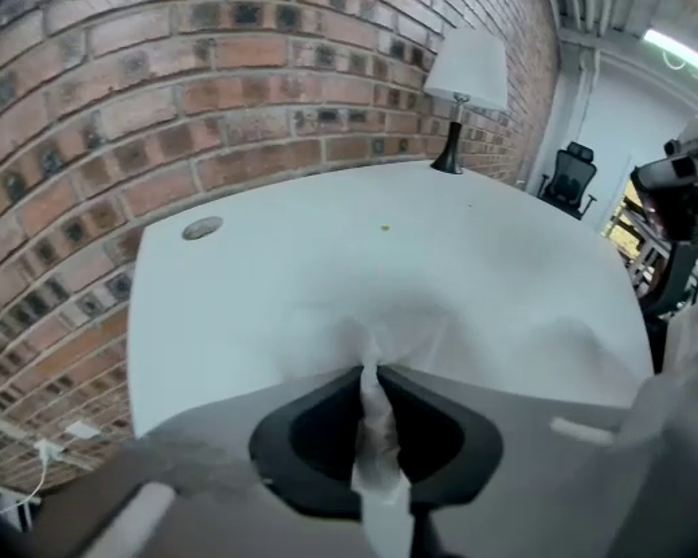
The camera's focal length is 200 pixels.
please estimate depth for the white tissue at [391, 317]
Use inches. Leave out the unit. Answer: 5.8
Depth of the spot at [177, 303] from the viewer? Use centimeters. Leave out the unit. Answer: 14.8
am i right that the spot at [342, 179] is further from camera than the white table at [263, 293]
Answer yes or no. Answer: yes
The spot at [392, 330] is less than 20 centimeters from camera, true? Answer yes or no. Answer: yes
